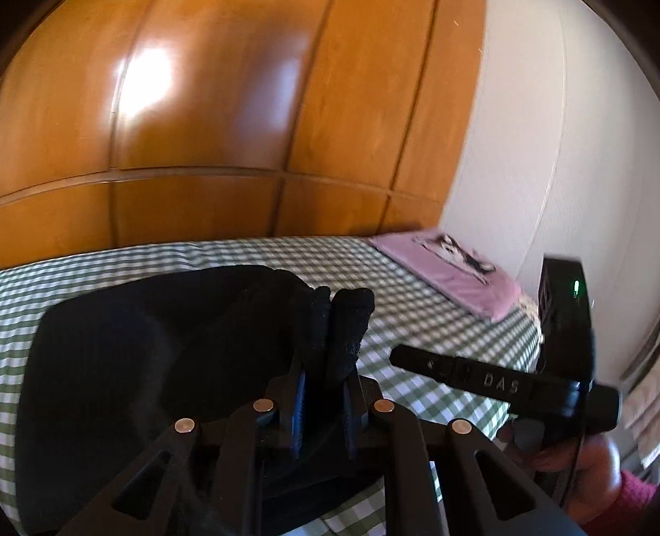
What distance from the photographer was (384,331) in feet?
1.175

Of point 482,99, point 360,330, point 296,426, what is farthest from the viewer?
point 482,99

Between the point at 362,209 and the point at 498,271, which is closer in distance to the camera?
the point at 498,271

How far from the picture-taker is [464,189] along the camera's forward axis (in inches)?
38.49

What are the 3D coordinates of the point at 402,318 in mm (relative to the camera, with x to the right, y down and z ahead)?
(121, 83, 407)

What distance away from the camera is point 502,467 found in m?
0.039

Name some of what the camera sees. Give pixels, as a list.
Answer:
- red sleeve (625, 500)
- white wall (558, 141)
- pants (133, 363)

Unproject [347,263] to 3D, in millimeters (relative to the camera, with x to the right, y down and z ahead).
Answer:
(39, -11, 564)

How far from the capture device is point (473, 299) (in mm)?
487

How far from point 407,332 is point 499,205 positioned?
0.867 m

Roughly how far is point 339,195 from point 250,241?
0.991 feet

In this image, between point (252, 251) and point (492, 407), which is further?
point (252, 251)

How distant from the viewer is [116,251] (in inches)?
14.28

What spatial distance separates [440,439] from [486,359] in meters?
0.386

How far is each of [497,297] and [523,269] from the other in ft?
1.815

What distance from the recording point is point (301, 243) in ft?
1.944

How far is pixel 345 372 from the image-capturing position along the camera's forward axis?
88mm

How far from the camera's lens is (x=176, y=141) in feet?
1.308
